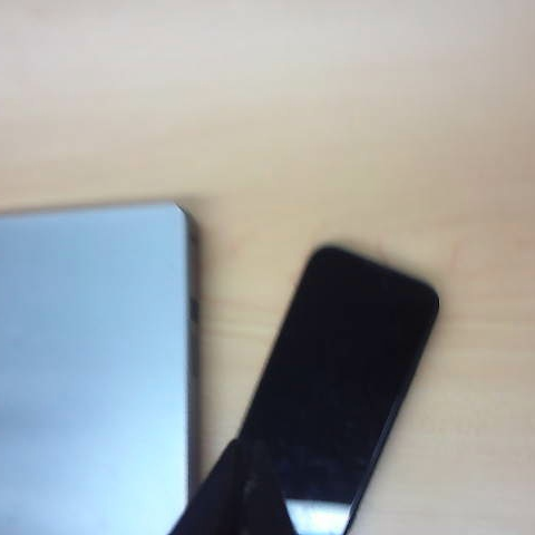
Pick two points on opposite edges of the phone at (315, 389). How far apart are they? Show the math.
True size ≈ 7.9 cm
Edges: (265, 369), (392, 420)
Apparent size = sqrt((392 - 265)^2 + (420 - 369)^2) = 137 px
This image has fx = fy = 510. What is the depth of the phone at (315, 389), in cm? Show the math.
Depth = focal length * true size / apparent size = 510 * 7.9 / 137 = 29.4 cm
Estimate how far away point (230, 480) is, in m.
0.086
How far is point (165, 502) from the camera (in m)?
0.302
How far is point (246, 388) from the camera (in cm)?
31.7
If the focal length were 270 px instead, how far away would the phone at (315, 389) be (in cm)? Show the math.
Depth = focal length * true size / apparent size = 270 * 7.9 / 137 = 15.6 cm
